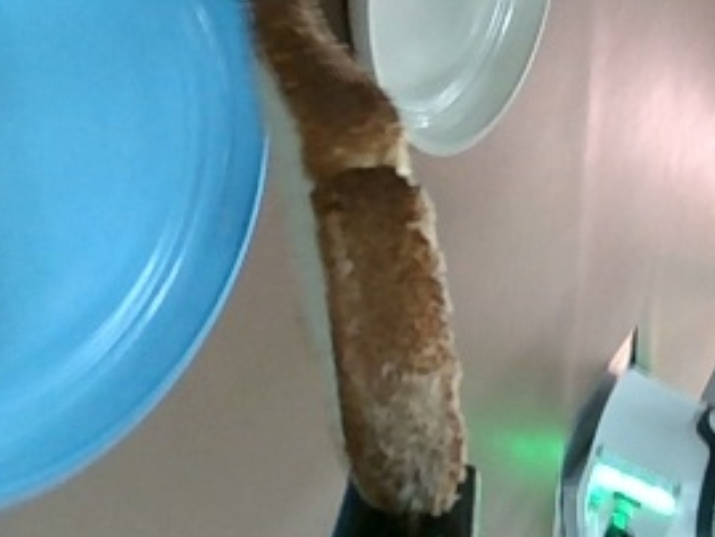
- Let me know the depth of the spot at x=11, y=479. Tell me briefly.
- The distance from the camera to the spot at x=11, y=479 is 36 cm.
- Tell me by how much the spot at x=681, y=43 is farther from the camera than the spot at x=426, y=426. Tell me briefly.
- Depth-wise, the spot at x=681, y=43 exceeds the spot at x=426, y=426 by 84 cm.
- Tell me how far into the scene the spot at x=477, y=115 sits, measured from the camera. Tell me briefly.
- The spot at x=477, y=115 has a depth from the camera of 58 cm.
